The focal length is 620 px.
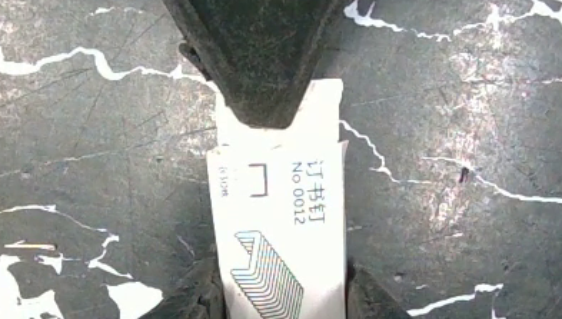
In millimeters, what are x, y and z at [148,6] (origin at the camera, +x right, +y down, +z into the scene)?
(-31, -36, 148)

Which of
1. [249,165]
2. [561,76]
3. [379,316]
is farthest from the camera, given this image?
[561,76]

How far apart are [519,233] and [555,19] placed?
5.2 centimetres

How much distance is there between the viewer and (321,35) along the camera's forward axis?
0.121 metres

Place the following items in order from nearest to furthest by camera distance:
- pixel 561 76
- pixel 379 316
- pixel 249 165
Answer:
pixel 379 316 → pixel 249 165 → pixel 561 76

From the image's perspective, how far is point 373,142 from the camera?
0.489 ft

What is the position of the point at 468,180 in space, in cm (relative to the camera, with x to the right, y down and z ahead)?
(4.6, 0.5, 14.9)

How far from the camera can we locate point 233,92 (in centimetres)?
12.5

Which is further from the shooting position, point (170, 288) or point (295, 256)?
point (170, 288)

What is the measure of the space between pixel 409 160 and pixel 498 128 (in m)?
0.023

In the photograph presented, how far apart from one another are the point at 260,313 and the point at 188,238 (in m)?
0.031

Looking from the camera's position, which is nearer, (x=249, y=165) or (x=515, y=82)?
(x=249, y=165)

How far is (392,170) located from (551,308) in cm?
5.3

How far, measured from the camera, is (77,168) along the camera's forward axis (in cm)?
15.0

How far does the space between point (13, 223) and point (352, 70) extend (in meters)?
0.090

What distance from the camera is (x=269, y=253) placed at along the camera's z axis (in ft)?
0.423

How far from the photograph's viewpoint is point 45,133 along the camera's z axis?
0.149m

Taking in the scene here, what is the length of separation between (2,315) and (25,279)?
0.43 inches

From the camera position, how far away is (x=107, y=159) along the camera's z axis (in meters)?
0.150

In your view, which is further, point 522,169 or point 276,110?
point 522,169

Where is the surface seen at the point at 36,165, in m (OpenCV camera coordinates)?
(-0.059, 0.002, 0.150)

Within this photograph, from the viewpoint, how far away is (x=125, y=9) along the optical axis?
0.148 metres

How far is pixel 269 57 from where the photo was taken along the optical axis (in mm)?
121
